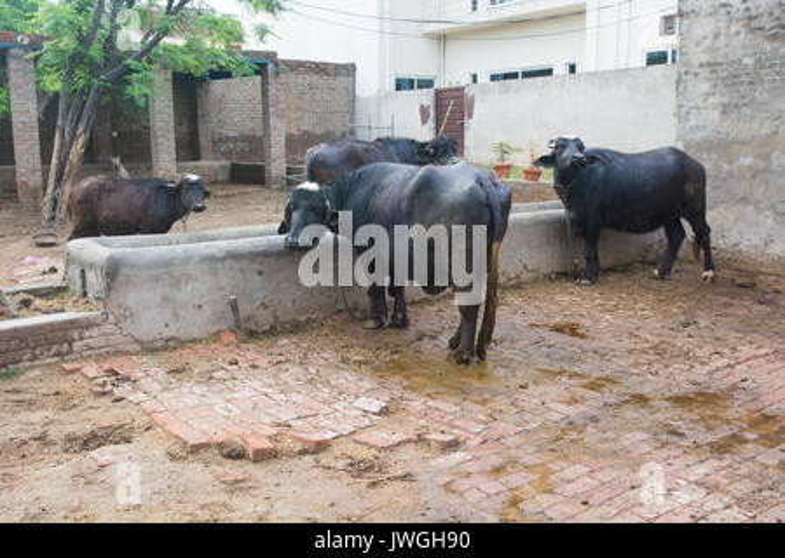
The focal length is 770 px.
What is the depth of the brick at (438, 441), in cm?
455.5
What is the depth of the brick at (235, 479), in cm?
403.9
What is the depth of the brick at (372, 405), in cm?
518.8
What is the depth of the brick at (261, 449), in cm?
431.6
